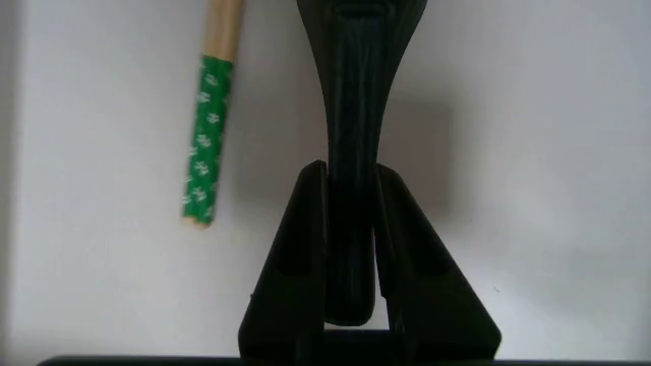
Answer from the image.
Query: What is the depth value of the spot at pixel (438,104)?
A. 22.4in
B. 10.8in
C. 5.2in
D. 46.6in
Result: C.
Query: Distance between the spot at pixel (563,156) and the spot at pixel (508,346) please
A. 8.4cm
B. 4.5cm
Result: A.
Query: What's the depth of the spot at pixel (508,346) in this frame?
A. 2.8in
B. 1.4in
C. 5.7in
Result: C.
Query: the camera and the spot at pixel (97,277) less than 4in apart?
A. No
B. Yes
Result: A.
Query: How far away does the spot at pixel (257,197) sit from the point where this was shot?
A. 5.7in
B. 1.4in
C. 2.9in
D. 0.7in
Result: A.
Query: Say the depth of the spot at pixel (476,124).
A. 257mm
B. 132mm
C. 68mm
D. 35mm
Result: B.
